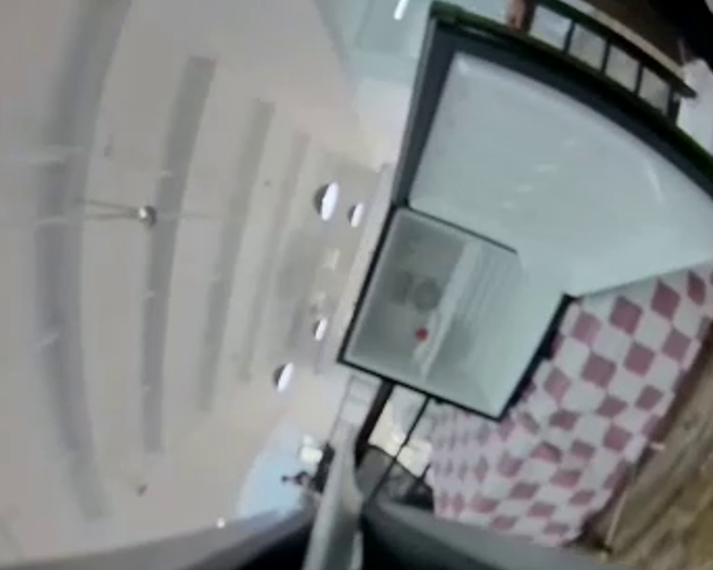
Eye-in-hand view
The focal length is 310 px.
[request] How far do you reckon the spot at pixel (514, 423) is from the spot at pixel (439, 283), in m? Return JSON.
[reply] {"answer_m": 0.427}
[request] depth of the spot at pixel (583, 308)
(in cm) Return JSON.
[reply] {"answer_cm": 63.2}
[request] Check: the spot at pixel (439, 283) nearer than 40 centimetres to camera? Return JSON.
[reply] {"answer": false}
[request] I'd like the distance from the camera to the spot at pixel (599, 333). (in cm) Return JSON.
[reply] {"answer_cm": 56.5}
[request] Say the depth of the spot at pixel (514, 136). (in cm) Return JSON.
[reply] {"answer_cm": 36.0}
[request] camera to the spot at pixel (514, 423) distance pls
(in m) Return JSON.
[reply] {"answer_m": 0.697}
